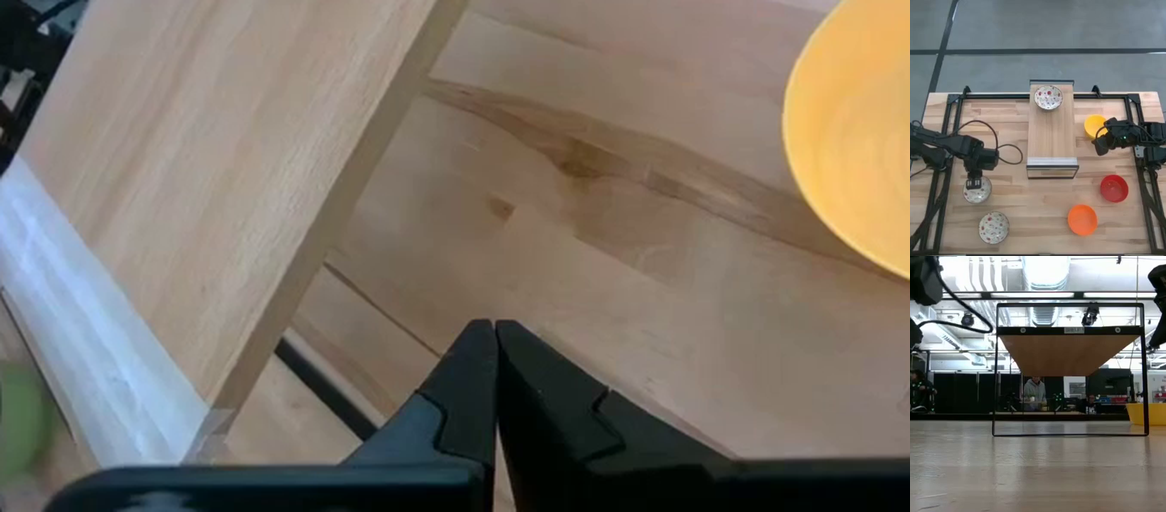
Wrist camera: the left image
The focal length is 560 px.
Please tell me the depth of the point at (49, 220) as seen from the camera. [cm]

23.0 cm

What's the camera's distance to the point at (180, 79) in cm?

20.2 cm

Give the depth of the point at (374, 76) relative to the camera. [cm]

15.2 cm

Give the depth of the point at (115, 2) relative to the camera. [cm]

23.8 cm

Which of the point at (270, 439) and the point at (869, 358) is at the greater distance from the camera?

the point at (270, 439)

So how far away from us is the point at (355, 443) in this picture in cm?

30.8 cm

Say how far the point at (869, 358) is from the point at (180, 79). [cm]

26.8 cm

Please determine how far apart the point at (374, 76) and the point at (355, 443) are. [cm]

22.1 cm

